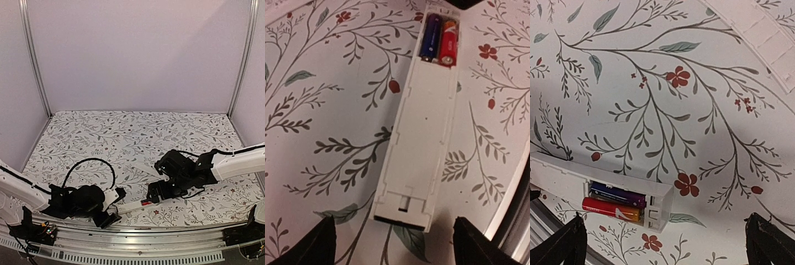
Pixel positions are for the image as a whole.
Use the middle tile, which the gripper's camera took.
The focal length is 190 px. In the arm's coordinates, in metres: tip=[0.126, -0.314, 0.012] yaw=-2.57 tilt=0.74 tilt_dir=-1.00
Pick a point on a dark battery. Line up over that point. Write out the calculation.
Dark battery: pixel (431, 38)
Where the gripper would land: (395, 224)
Gap right in the picture: about 0.024 m
Gap up in the picture: about 0.112 m
Picture right, in the arm's axes = (cos(yaw), sin(yaw)) = (cos(-2.57), sin(-2.57)) = (-0.841, -0.541)
Picture up, in the arm's axes = (-sin(yaw), cos(yaw)) = (0.541, -0.841)
Move = gap right * picture right + gap up * picture up = 0.024 * (-0.841, -0.541) + 0.112 * (0.541, -0.841) = (0.040, -0.107) m
Goal = tip + move = (0.126, -0.314) + (0.040, -0.107) = (0.166, -0.421) m
Distance to move = sqrt(0.040^2 + (-0.107)^2) = 0.114 m
Lined up before the move (within 0.02 m)? 0.114 >= 0.02, so no
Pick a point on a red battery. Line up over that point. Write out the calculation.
Red battery: pixel (449, 42)
Where the gripper would land: (395, 224)
Gap right in the picture: about 0.035 m
Gap up in the picture: about 0.107 m
Picture right, in the arm's axes = (cos(yaw), sin(yaw)) = (cos(-2.57), sin(-2.57)) = (-0.841, -0.541)
Picture up, in the arm's axes = (-sin(yaw), cos(yaw)) = (0.541, -0.841)
Move = gap right * picture right + gap up * picture up = 0.035 * (-0.841, -0.541) + 0.107 * (0.541, -0.841) = (0.028, -0.109) m
Goal = tip + move = (0.126, -0.314) + (0.028, -0.109) = (0.154, -0.423) m
Distance to move = sqrt(0.028^2 + (-0.109)^2) = 0.113 m
Lined up before the move (within 0.02 m)? 0.113 >= 0.02, so no
